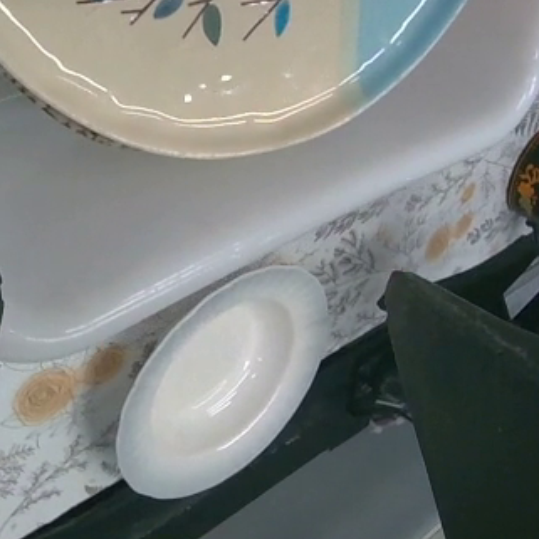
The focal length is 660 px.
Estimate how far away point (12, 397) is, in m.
0.376
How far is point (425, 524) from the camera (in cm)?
102.7
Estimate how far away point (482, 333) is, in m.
0.103
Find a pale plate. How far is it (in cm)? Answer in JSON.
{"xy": [229, 375], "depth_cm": 49.5}
